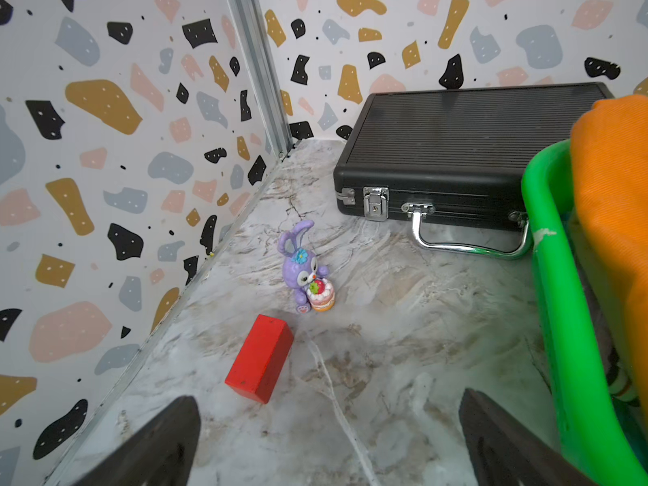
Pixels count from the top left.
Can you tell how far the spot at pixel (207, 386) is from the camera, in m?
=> 0.235 m
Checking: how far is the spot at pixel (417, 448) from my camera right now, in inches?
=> 7.1 in
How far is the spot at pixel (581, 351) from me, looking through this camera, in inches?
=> 4.6 in
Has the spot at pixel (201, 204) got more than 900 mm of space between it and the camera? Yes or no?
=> no
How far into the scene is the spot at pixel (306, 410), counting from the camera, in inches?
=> 8.2 in
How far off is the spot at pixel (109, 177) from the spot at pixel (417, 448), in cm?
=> 35.9 cm
